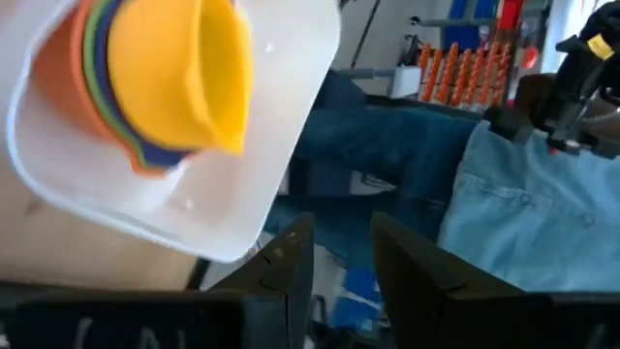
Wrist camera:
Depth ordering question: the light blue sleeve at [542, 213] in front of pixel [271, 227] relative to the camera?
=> Yes.
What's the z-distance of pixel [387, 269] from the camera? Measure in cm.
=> Estimated at 8.8 centimeters.
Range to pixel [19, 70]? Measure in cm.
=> Looks like 9.4 centimeters.
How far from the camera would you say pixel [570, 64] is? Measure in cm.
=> Its depth is about 42.5 centimeters.
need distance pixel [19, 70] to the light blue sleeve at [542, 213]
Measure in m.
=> Looks like 0.693 meters.
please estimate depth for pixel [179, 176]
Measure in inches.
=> Approximately 9.2 inches.
